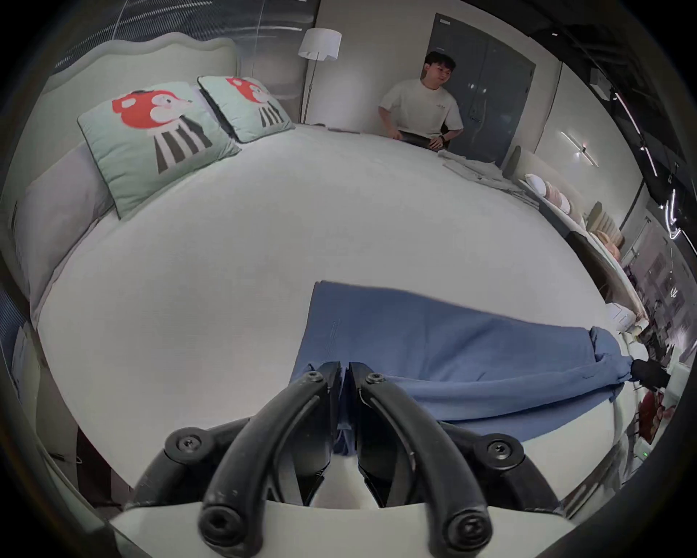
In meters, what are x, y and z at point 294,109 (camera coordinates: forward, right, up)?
(1.741, -0.612, 1.879)

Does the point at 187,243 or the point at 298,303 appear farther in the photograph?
the point at 187,243

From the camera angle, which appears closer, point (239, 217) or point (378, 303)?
point (378, 303)

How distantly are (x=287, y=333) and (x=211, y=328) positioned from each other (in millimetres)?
76

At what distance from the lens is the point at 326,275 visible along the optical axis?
0.739 ft

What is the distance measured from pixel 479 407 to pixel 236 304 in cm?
24.6

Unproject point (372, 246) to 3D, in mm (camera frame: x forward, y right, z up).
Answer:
(270, 31, 42)

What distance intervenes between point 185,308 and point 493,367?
32.4 cm

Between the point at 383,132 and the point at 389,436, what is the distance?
277.6 centimetres

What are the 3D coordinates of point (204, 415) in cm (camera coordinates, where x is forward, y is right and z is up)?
(11.4, -11.6, -11.0)

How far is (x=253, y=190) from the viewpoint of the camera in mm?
337

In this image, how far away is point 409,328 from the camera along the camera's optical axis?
19.0 centimetres

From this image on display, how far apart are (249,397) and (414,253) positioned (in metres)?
0.255

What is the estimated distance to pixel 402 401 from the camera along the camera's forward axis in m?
0.068

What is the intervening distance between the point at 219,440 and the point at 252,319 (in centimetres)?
13.9

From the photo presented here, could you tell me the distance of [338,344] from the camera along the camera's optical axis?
0.171 metres

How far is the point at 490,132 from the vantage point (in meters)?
1.825

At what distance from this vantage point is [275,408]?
2.48 inches

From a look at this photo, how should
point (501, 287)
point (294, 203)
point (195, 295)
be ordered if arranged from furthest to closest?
point (294, 203) > point (501, 287) > point (195, 295)

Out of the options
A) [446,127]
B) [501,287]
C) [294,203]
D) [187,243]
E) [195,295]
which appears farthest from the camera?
[446,127]

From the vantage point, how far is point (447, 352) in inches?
6.91

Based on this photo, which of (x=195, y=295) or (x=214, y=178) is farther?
(x=214, y=178)

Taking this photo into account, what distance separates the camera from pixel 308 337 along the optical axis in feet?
0.574
